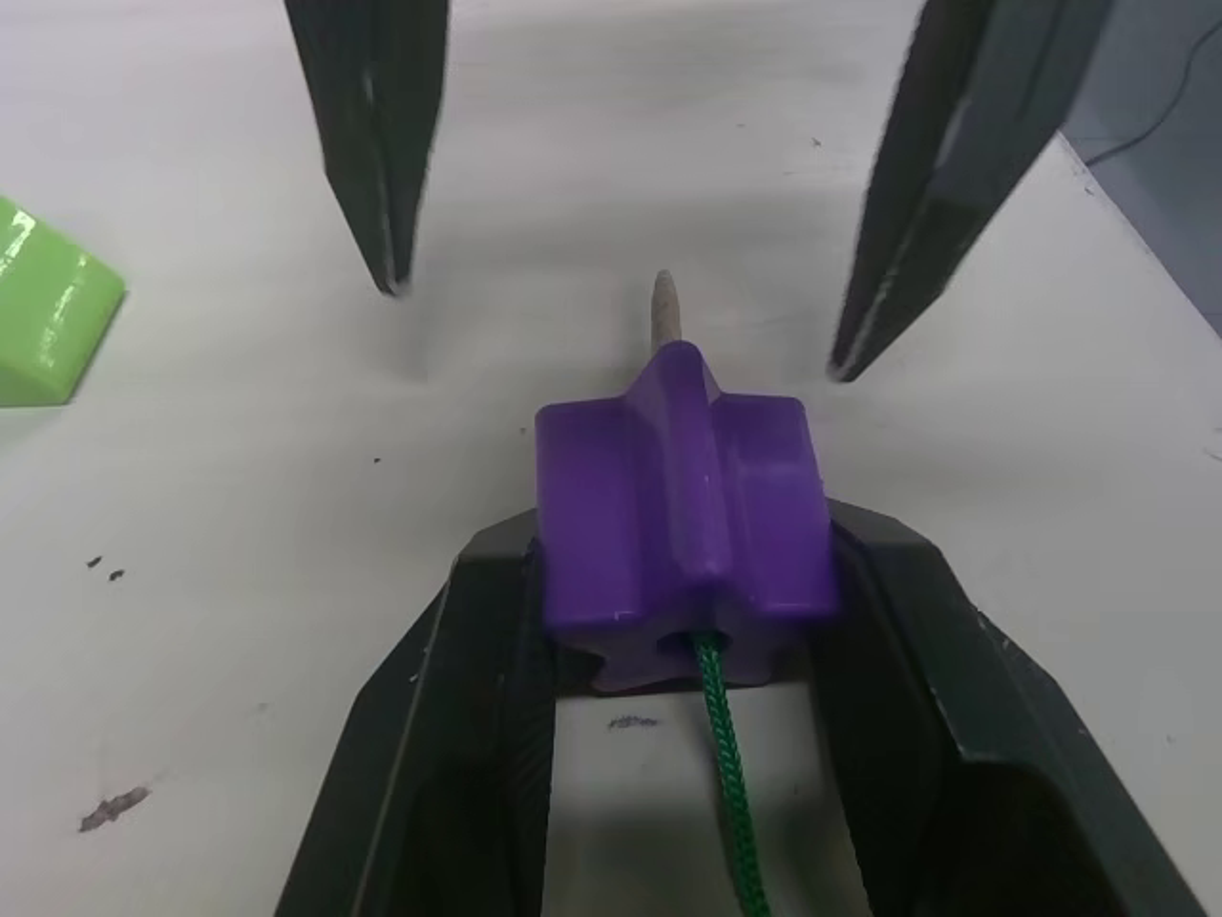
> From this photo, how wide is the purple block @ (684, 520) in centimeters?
3.1 cm.
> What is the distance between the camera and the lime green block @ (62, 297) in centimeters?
12.9 cm.
